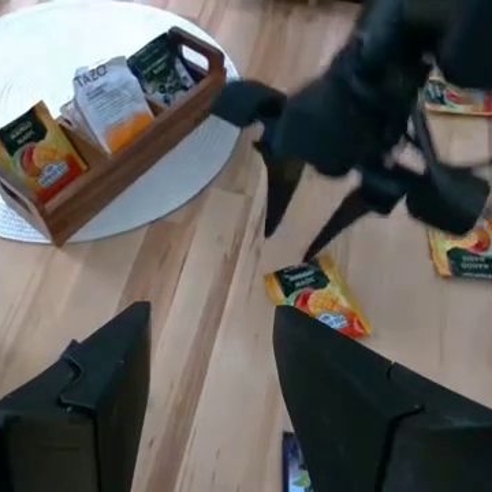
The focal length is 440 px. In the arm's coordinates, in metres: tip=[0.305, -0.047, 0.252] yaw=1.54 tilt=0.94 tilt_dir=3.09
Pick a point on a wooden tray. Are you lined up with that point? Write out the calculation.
Wooden tray: at (58, 217)
Where the gripper would land if it went straight down: (187, 469)
Error right in the picture ≈ -0.112 m
Error up in the picture ≈ 0.191 m
Picture right, in the arm's axes = (cos(yaw), sin(yaw)) = (cos(1.54), sin(1.54)) = (0.031, 1.000)
Picture up, in the arm's axes = (-sin(yaw), cos(yaw)) = (-1.000, 0.031)
Move = error right · picture right + error up · picture up = -0.112 · (0.031, 1.000) + 0.191 · (-1.000, 0.031) = (-0.194, -0.106) m
Goal = tip + move = (0.305, -0.047) + (-0.194, -0.106) = (0.111, -0.153) m
Length of the move = √((-0.194)² + (-0.106)²) = 0.221 m
Lined up (within 0.02 m)? 0.221 ≥ 0.02, so no
